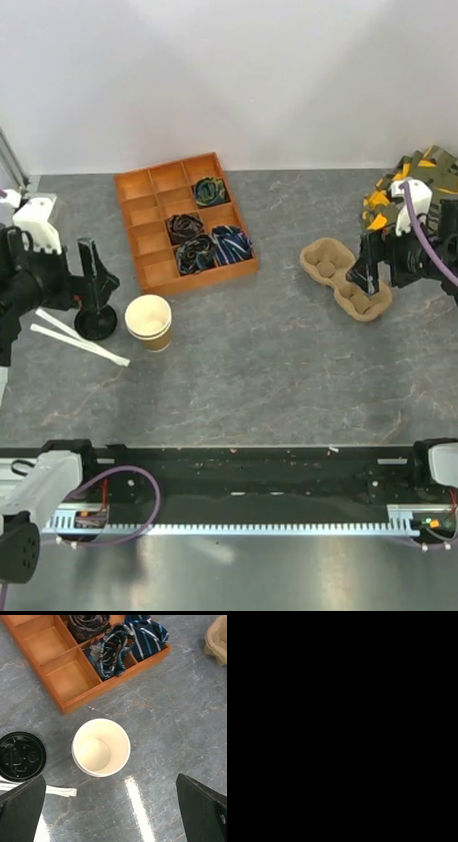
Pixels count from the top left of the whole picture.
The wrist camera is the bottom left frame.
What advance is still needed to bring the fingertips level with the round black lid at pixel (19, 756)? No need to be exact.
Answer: 18 centimetres
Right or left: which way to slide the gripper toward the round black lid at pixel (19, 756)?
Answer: left
